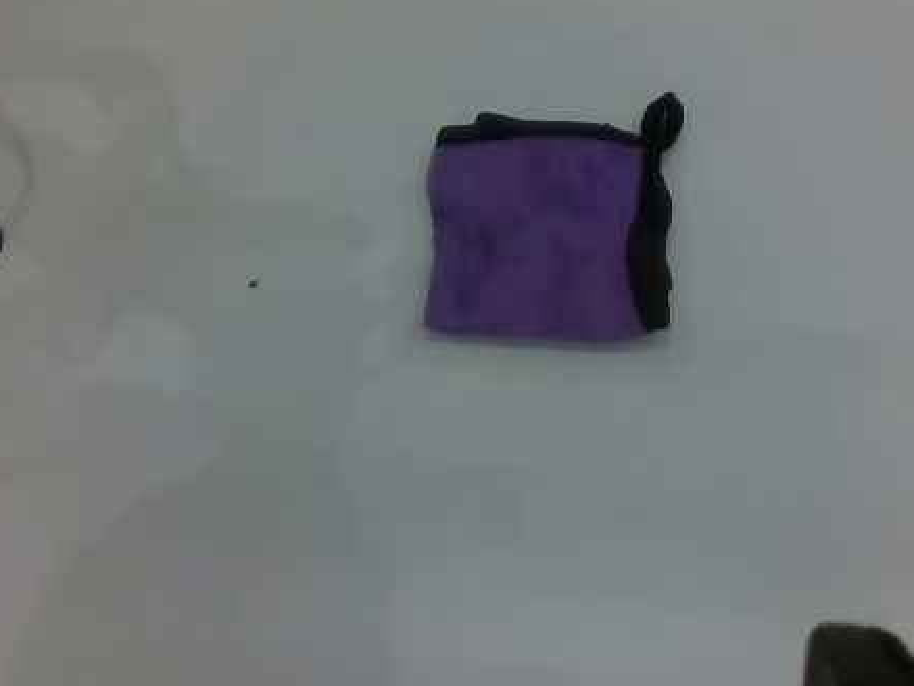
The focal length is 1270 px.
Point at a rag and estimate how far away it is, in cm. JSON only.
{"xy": [533, 257], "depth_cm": 57.8}
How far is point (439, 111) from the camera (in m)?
0.641
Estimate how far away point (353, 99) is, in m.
0.652
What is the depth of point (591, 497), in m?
0.522
